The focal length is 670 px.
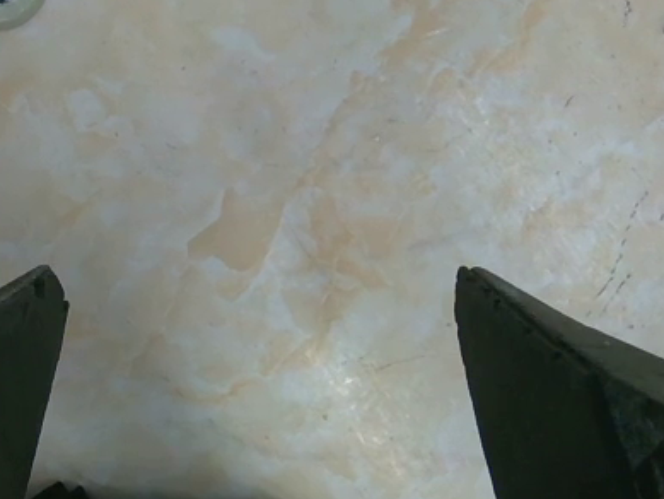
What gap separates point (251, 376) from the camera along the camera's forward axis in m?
0.270

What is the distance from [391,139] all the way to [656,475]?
0.210 m

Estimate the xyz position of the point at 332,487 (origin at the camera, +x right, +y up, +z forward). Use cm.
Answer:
(-0.1, -9.6, 27.8)

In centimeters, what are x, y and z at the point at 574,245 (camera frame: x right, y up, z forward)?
(10.0, 0.2, 29.1)

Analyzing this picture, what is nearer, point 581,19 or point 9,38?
point 9,38

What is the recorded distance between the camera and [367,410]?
0.916 feet

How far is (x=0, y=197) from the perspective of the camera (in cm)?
25.0

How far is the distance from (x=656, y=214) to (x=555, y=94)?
0.218 feet

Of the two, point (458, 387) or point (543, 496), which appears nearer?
point (543, 496)

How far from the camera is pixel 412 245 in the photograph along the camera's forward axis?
27.9cm

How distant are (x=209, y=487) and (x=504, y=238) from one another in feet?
0.516

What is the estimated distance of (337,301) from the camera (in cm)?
27.5

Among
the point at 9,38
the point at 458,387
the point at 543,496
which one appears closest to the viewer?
the point at 543,496

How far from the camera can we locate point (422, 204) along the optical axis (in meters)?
0.279

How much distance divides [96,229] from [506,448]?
0.186 m

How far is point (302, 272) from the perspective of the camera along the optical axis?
27.2 cm

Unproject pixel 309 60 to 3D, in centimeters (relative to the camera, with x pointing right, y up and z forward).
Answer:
(-0.9, 7.7, 26.9)

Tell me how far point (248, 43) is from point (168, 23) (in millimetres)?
34

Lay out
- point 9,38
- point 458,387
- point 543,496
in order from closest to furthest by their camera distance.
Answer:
point 543,496, point 9,38, point 458,387

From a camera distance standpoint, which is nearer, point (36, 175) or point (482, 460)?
point (36, 175)

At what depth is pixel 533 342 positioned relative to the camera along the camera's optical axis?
0.110 m

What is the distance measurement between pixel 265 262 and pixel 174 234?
0.038 m

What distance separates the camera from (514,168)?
285mm
